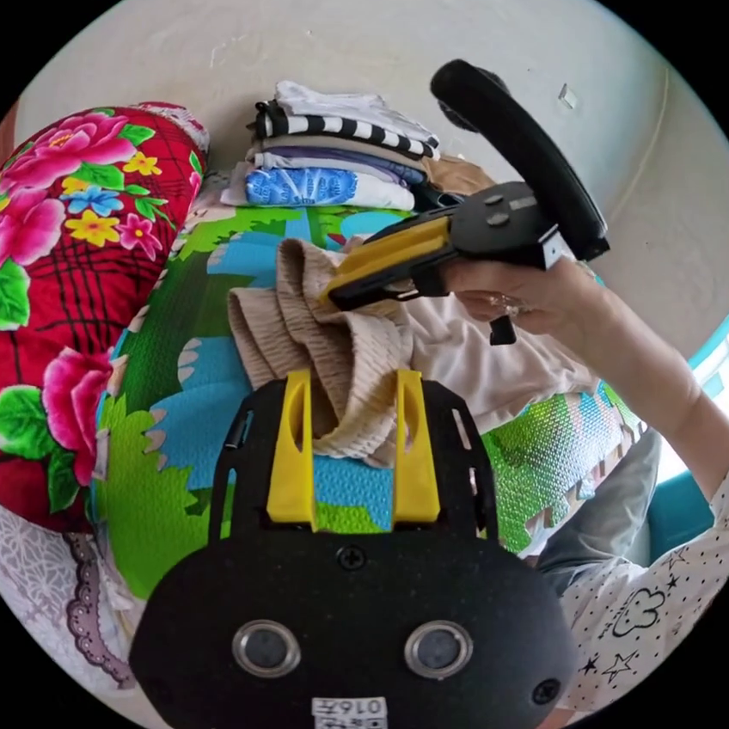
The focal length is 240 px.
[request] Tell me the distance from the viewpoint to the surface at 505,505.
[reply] Depth: 0.209 m.
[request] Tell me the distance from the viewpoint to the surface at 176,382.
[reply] Depth: 0.194 m.
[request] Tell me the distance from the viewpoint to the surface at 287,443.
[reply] Depth: 0.079 m.
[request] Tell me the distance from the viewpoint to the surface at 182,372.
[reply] Depth: 0.201 m.
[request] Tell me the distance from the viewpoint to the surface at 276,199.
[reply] Depth: 0.422 m.
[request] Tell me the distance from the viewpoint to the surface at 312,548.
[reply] Depth: 0.046 m.
